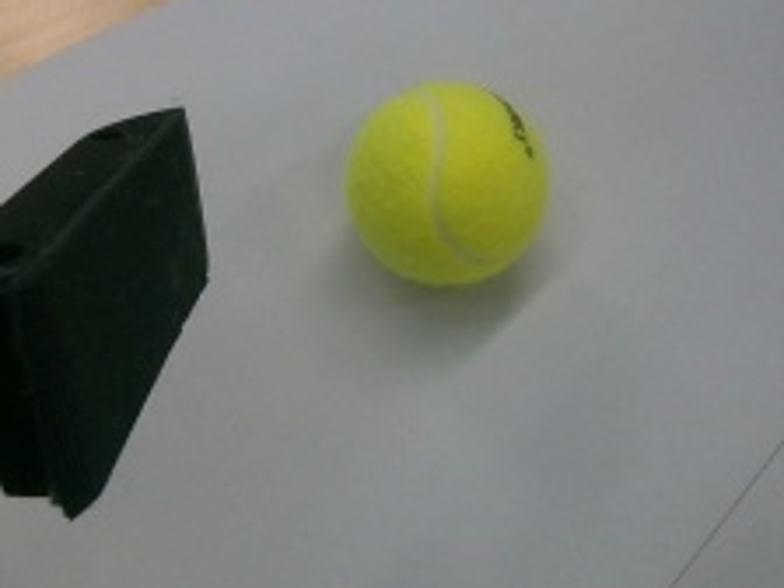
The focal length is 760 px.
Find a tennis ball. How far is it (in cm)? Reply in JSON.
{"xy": [449, 169], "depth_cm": 22.2}
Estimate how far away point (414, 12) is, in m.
0.344
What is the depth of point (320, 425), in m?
0.234
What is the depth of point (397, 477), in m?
0.228
